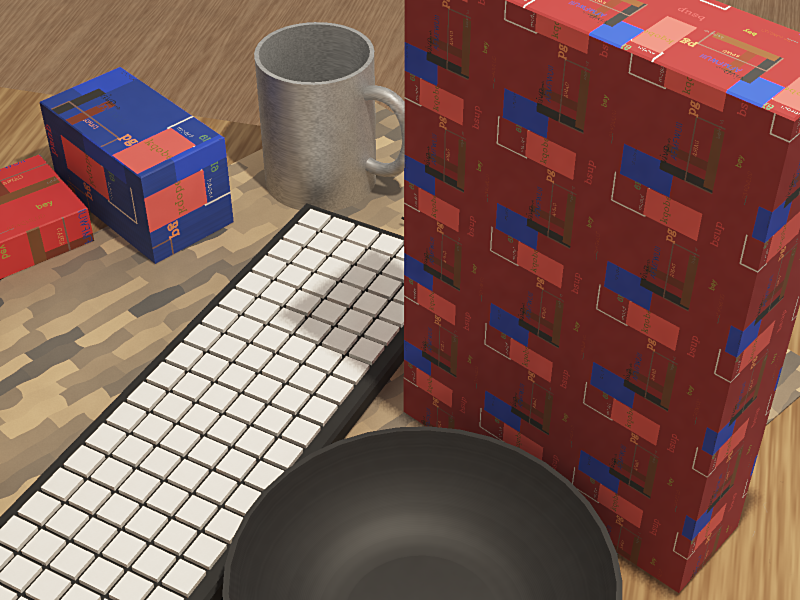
Question: Work out how far the keyboard at (215, 422) is from the camera's viewpoint.
a) 23 centimetres
b) 74 centimetres
c) 34 centimetres
d) 50 centimetres
Answer: b)

Question: What's the camera depth reading for the box at (139, 162)?
a) 136 centimetres
b) 83 centimetres
Answer: b)

Question: Tell me how far into the scene the mug at (321, 116) sits, measured from the camera.
a) 159 centimetres
b) 85 centimetres
Answer: b)

Question: How far back from the lens is point (399, 280)?
a) 83 centimetres
b) 233 centimetres
c) 139 centimetres
Answer: a)

Question: does point (164, 71) exceed 610 centimetres in distance from the camera
a) No
b) Yes
Answer: a)

Question: Calculate the distance from the mug at (321, 116) to the box at (139, 162).
a) 6 centimetres
b) 12 centimetres
c) 18 centimetres
d) 8 centimetres
Answer: b)

Question: point (731, 0) further from lens than point (579, 526)
a) Yes
b) No
Answer: a)

